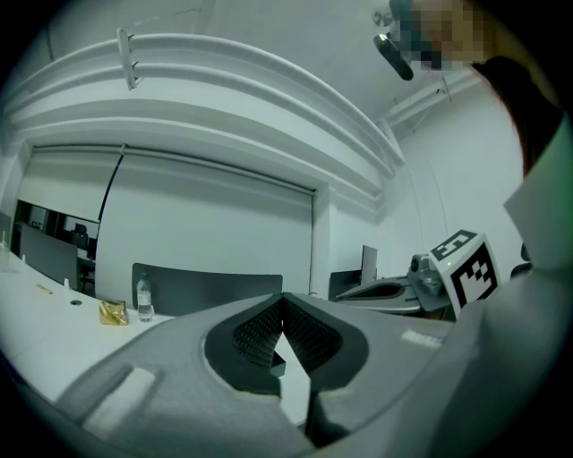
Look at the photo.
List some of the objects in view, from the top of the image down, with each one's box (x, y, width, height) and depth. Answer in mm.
- white roller blind: [96, 155, 216, 150], 752 mm
- computer monitor: [360, 246, 17, 40], 995 mm
- gray desk divider panel: [132, 263, 151, 53], 512 mm

